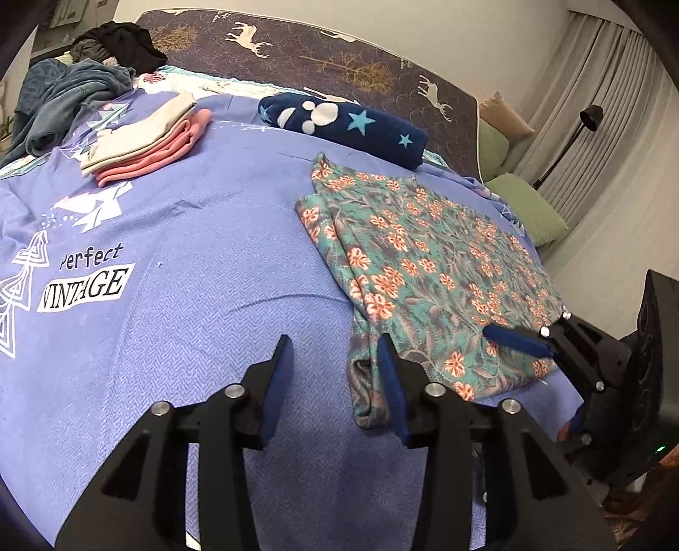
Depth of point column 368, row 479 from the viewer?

9.4 cm.

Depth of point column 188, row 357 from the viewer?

11.2 cm.

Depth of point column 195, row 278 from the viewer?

14.7 cm.

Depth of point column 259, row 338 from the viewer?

13.0 cm.

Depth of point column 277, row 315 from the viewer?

14.4 cm.

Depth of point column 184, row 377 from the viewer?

10.5 cm.

